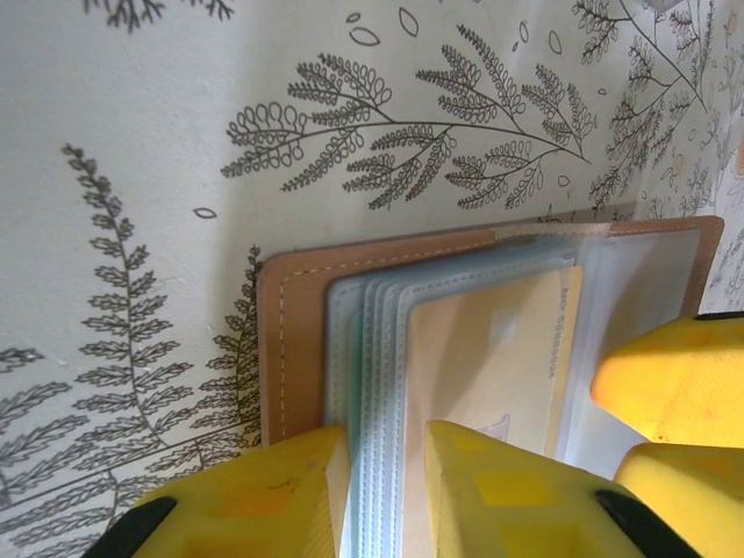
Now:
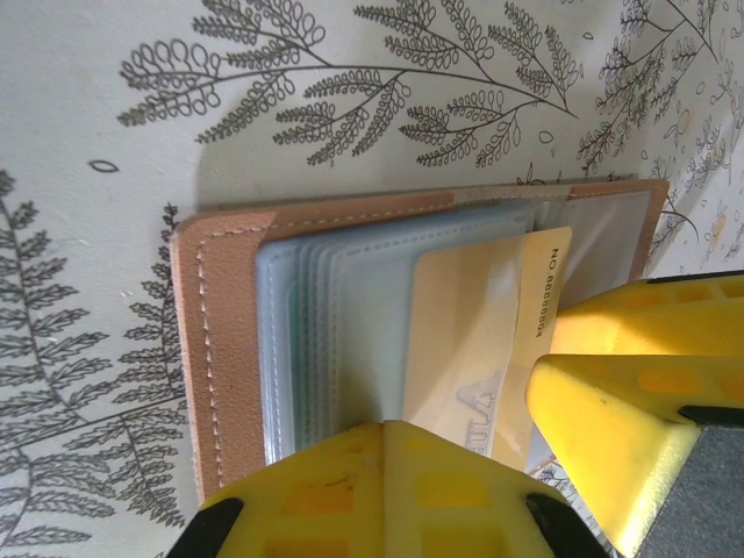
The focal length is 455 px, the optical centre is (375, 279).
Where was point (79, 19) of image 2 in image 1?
[200, 87]
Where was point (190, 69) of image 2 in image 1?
[282, 127]
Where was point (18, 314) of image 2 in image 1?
[122, 346]
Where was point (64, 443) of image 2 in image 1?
[146, 466]
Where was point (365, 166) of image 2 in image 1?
[416, 209]
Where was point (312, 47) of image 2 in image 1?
[380, 106]
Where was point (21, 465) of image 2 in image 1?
[109, 486]
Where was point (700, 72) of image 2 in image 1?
[692, 121]
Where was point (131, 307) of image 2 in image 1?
[214, 339]
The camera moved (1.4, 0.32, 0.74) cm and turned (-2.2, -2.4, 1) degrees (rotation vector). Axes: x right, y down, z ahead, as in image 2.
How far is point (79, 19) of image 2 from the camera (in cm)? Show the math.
Match in image 1: (200, 87)
Lens distortion: small
With the camera's turn undone = (200, 87) rotated by (2.2, 2.4, -1) degrees = (215, 72)
Disparity in x = 215 − 79 = 136 px
Pixels from centre = 215 − 375 = -160 px
Depth = (focal length × move right − pixels from centre × move ahead) / disparity = (455 × 1.4 − (-160) × 0.74) / 136 = (637 − (-118.4)) / 136 = 755.4 / 136 = 5.6 cm
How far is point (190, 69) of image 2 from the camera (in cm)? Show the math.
Match in image 1: (282, 127)
Lens distortion: small
With the camera's turn undone = (282, 127) rotated by (2.2, 2.4, -1) degrees = (298, 110)
Disparity in x = 298 − 190 = 108 px
Pixels from centre = 298 − 375 = -77 px
Depth = (focal length × move right − pixels from centre × move ahead) / disparity = (455 × 1.4 − (-77) × 0.74) / 108 = (637 − (-56.98)) / 108 = 693.98 / 108 = 6.4 cm
